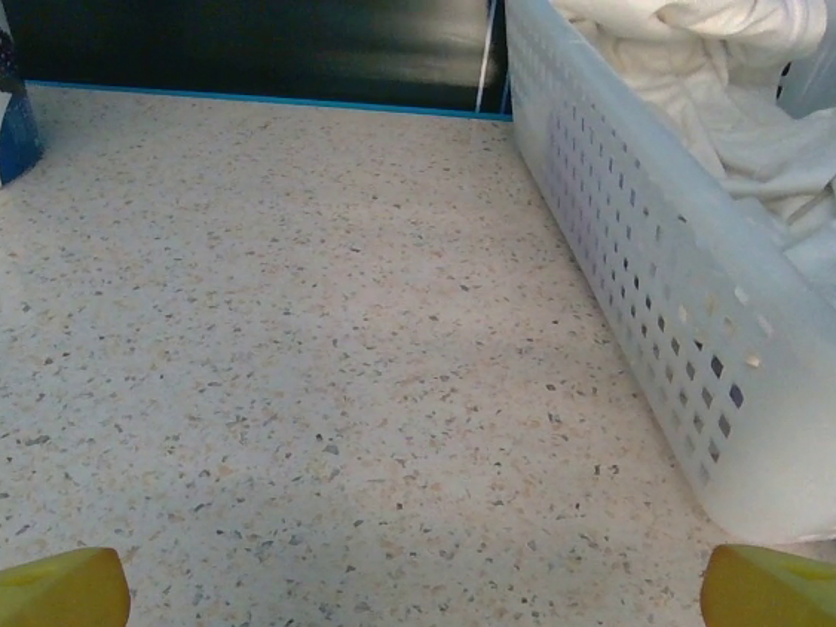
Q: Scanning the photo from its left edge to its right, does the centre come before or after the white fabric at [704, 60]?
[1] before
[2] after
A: [1] before
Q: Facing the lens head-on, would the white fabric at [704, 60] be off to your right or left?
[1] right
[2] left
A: [2] left
